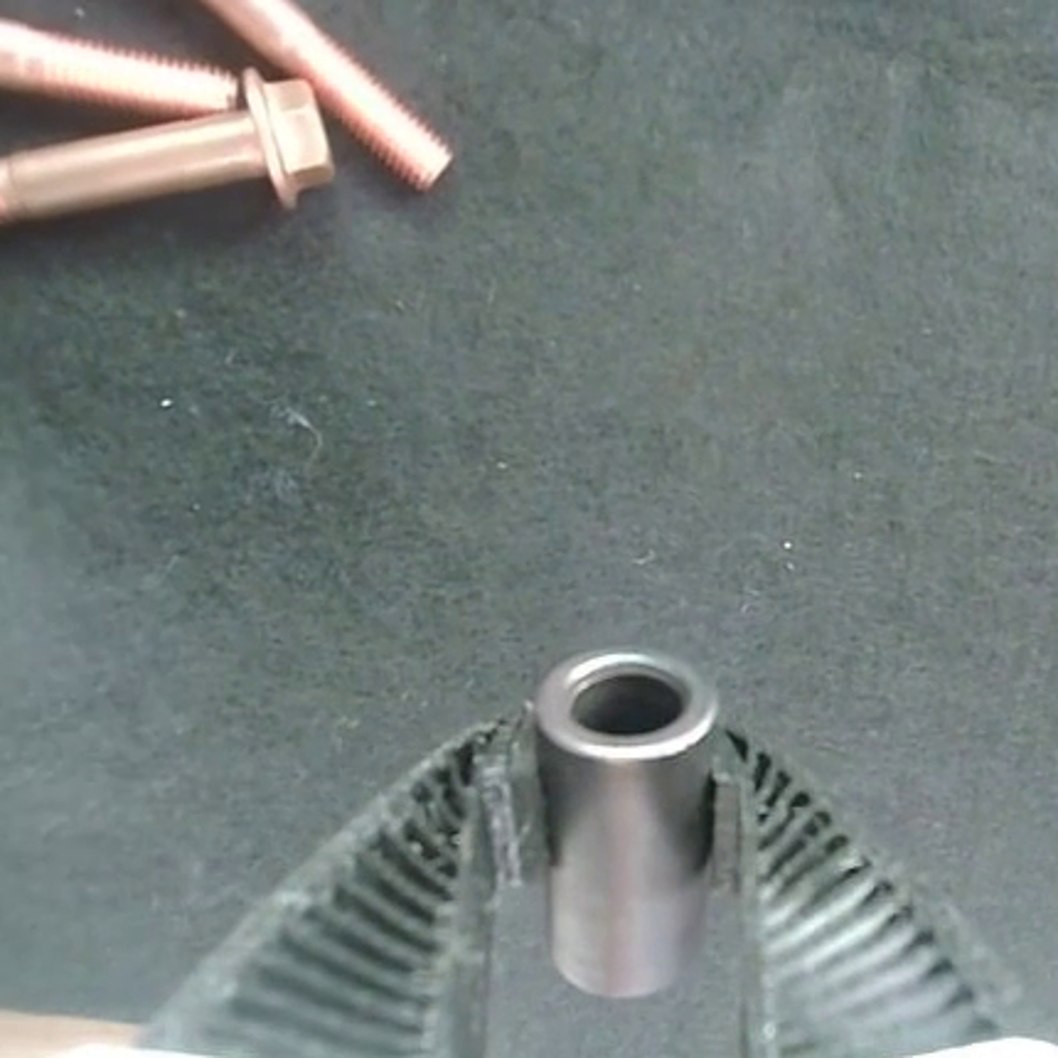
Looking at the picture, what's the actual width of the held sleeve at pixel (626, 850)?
0.7 inches wide.
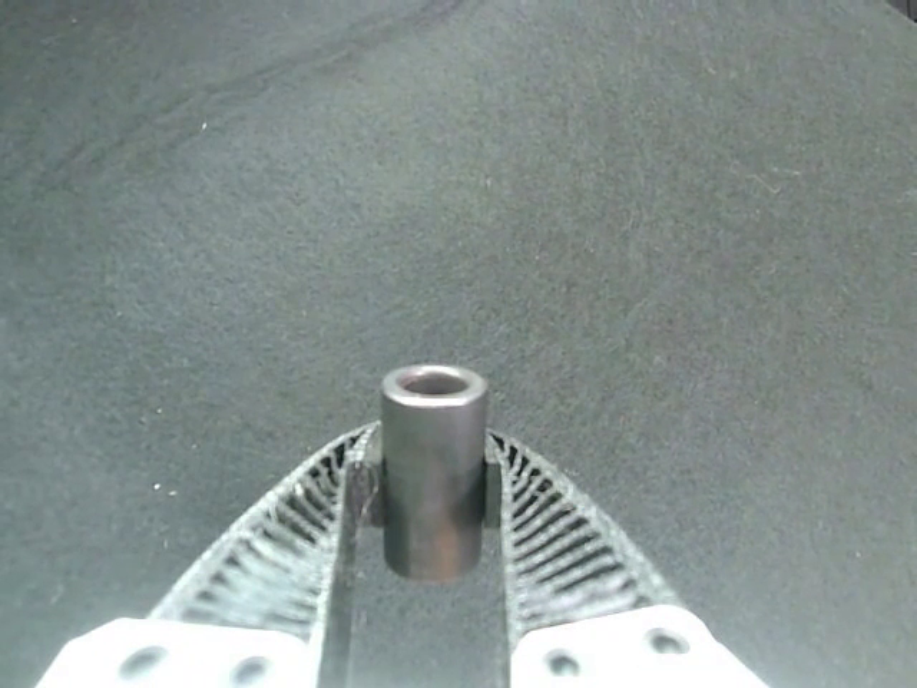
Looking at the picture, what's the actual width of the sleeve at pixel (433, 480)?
0.7 inches wide.
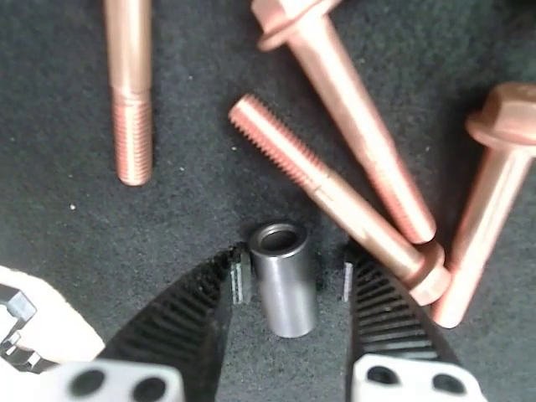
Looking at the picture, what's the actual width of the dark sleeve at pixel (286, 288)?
0.8 inches wide.
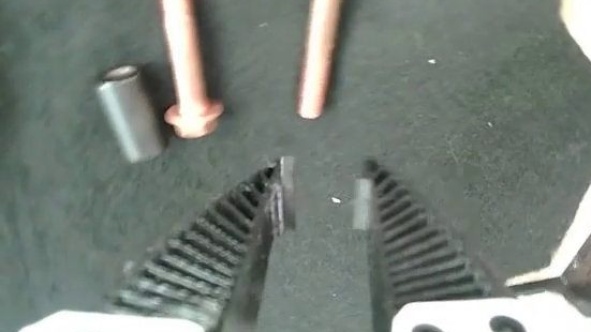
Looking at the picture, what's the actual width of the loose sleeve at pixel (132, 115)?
0.7 inches wide.
